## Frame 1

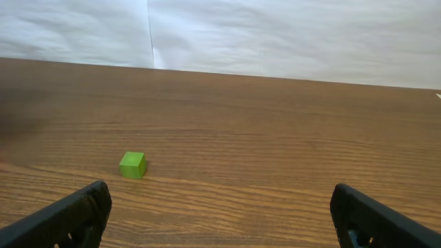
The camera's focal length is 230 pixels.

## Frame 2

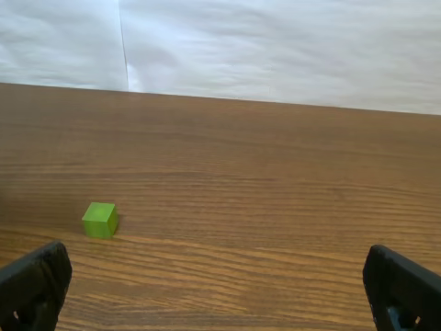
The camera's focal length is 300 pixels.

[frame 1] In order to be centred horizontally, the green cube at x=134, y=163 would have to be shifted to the right.
